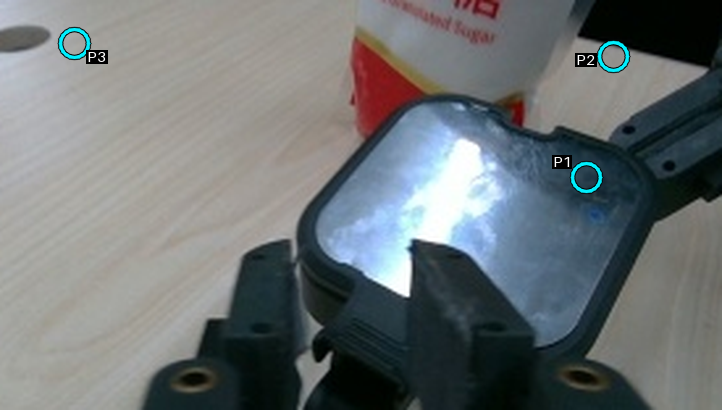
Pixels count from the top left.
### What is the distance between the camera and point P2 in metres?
~0.467 metres.

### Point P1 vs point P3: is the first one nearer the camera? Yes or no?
Yes.

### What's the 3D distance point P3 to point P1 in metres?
~0.393 metres.

